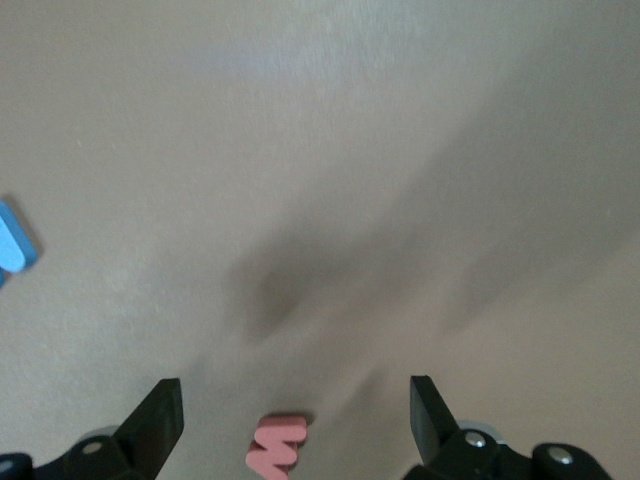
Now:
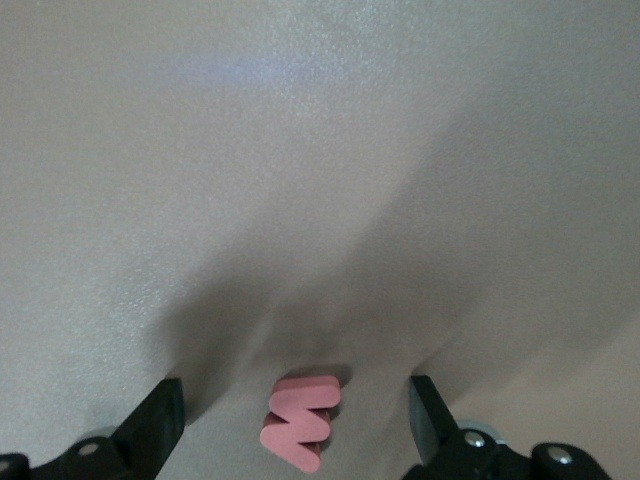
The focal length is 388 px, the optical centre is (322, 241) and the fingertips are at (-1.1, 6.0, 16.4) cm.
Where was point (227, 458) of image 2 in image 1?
[218, 472]
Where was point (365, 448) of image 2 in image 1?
[321, 471]
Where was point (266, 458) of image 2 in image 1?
[248, 473]
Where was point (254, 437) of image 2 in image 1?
[241, 458]
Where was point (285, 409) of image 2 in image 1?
[265, 440]
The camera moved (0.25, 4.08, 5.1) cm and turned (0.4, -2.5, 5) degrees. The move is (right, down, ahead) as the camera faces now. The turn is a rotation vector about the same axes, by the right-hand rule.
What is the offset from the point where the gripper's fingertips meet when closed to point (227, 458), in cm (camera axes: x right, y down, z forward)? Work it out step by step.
Same point in image 1: (218, 472)
Lens distortion: small
Corrected for the turn = (218, 472) rotated by (-0.4, 2.5, -5) degrees = (256, 481)
Disparity in x = 256 - 227 = 29 px
Pixels from centre = 256 - 322 = -66 px
Depth = (focal length * move right - pixels from centre * move ahead) / disparity = (388 * 0.25 - (-66) * 5.1) / 29 = (97 - (-336.6)) / 29 = 433.6 / 29 = 15.0 cm
Right of the camera = (x - centre x) * depth / focal length = (227 - 322) * 15.0 / 388 = -3.7 cm
Down from the camera = (y - centre y) * depth / focal length = (458 - 241) * 15.0 / 388 = 8.4 cm
From the fingertips = (right, down, depth) - fingertips = (-3.7, 8.4, 15.0) - (-1.1, 6.0, 16.4) = (-2.6, 2.4, -1.4) cm
Between the fingers? no
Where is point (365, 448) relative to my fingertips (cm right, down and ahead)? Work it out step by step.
Same point in image 1: (321, 471)
Lens distortion: small
Corrected for the turn = (321, 471) rotated by (-0.4, 2.5, -5) degrees = (358, 474)
Disparity in y = 474 - 448 = 26 px
Pixels from centre = 474 - 241 = 233 px
Depth = (focal length * move down - pixels from centre * move ahead) / disparity = (388 * 4.08 - 233 * 5.1) / 26 = (1583.04 - 1188.3) / 26 = 394.74 / 26 = 15.2 cm
Right of the camera = (x - centre x) * depth / focal length = (365 - 322) * 15.2 / 388 = 1.7 cm
Down from the camera = (y - centre y) * depth / focal length = (448 - 241) * 15.2 / 388 = 8.1 cm
From the fingertips = (right, down, depth) - fingertips = (1.7, 8.1, 15.2) - (-1.1, 6.0, 16.4) = (2.8, 2.1, -1.2) cm
Between the fingers? no
